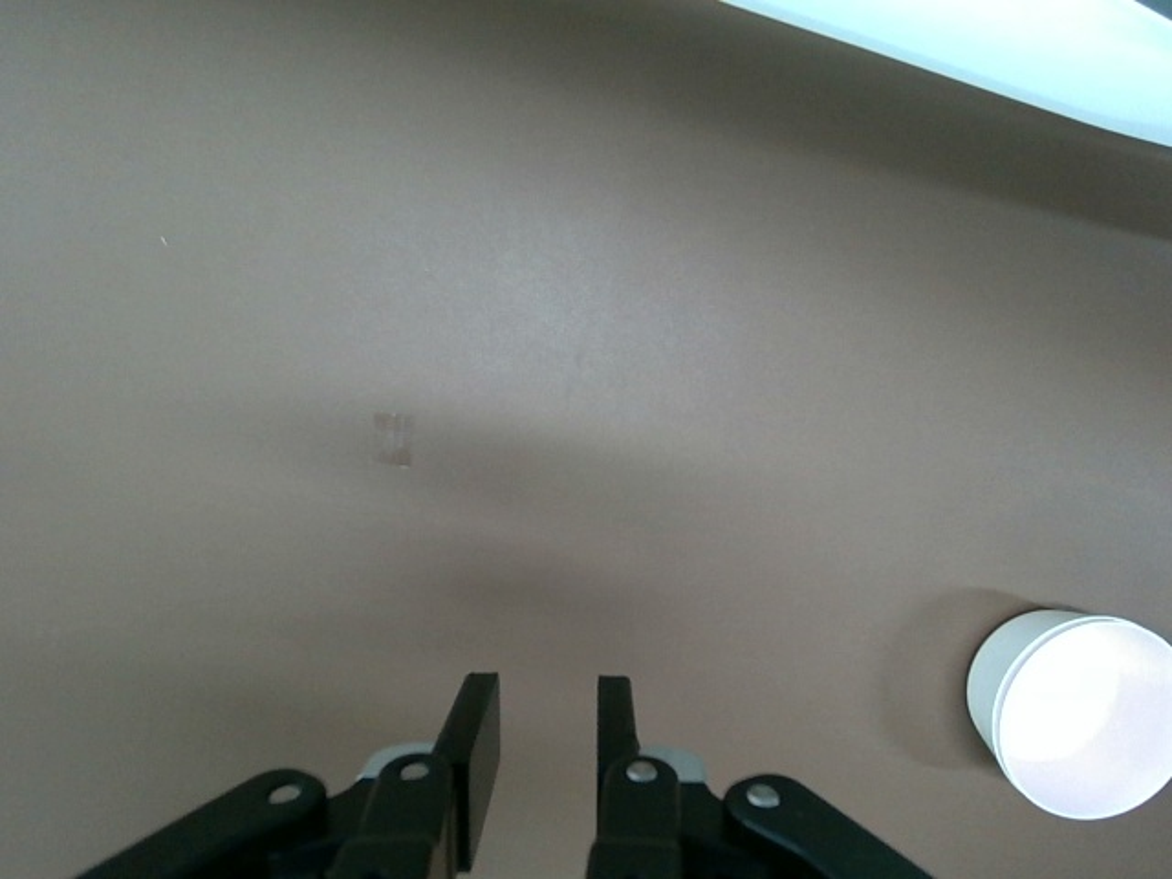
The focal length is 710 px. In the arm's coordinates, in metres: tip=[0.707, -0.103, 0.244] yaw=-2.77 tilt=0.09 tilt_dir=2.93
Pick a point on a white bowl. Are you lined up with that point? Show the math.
White bowl: pixel (1068, 687)
Spot straight below the gripper: (541, 495)
Gap right in the picture ~ 0.330 m
Gap up in the picture ~ -0.134 m
Picture right, in the arm's axes = (cos(yaw), sin(yaw)) = (cos(-2.77), sin(-2.77)) = (-0.932, -0.363)
Picture up, in the arm's axes = (-sin(yaw), cos(yaw)) = (0.363, -0.932)
Move = gap right * picture right + gap up * picture up = 0.330 * (-0.932, -0.363) + (-0.134) * (0.363, -0.932) = (-0.356, 0.005) m
New position = tip + move = (0.707, -0.103) + (-0.356, 0.005) = (0.351, -0.098) m
Distance to move = sqrt((-0.356)**2 + 0.005**2) = 0.356 m
Lined up (within 0.02 m)? 0.356 >= 0.02, so no
